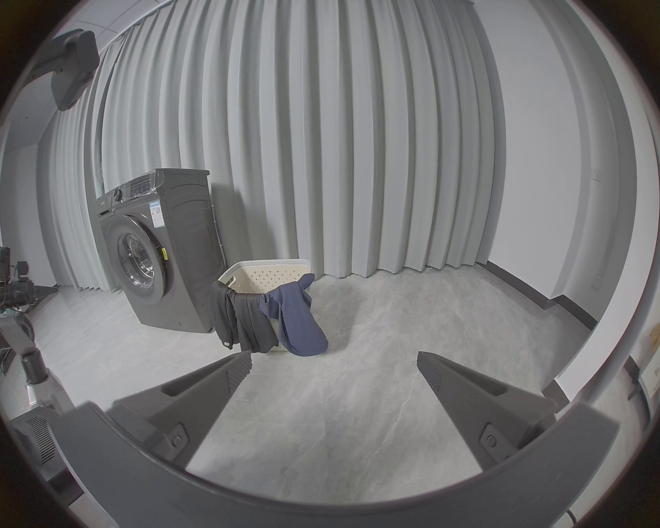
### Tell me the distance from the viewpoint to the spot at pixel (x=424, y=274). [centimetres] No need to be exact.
about 137 centimetres

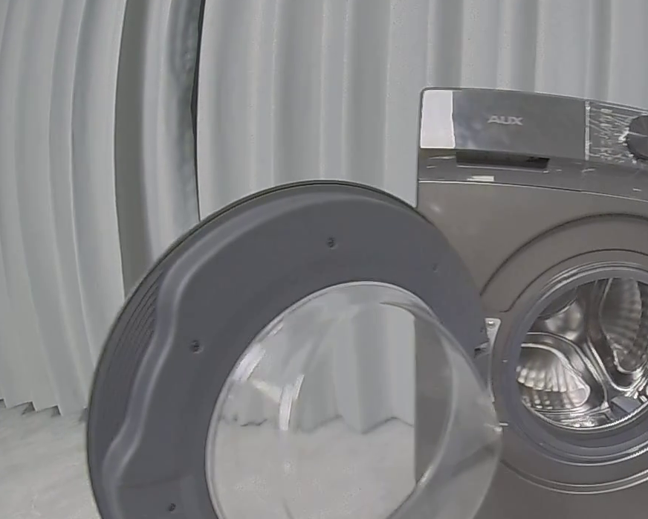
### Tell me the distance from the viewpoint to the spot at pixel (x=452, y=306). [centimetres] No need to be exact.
about 42 centimetres

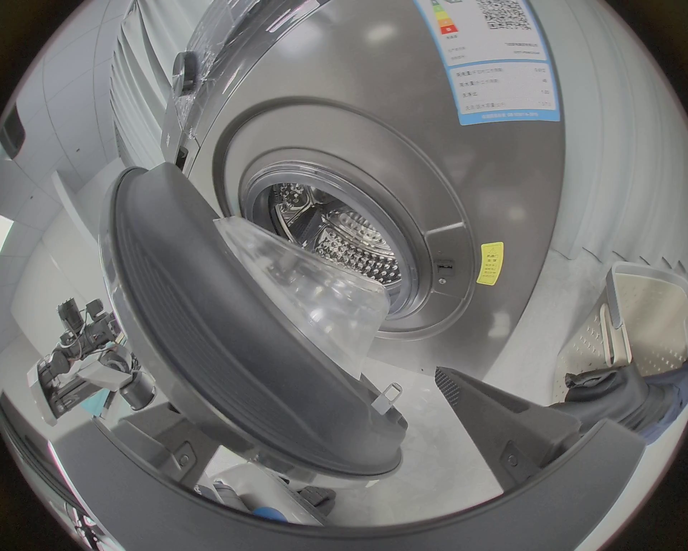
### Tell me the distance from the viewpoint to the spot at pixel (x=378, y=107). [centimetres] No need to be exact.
about 10 centimetres

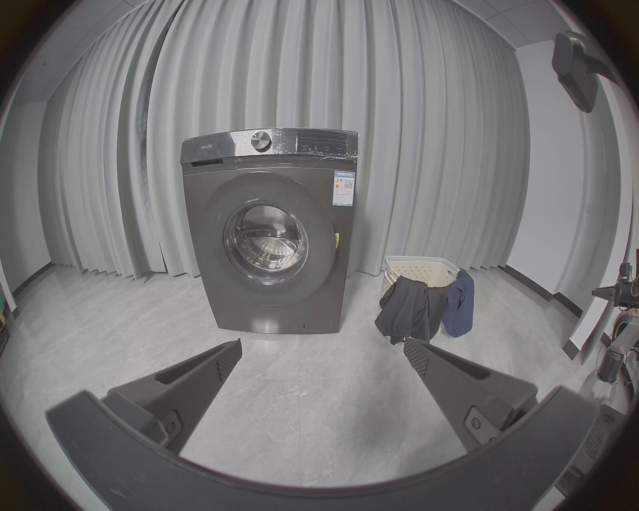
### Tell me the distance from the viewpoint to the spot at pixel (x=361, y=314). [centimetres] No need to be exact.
about 94 centimetres

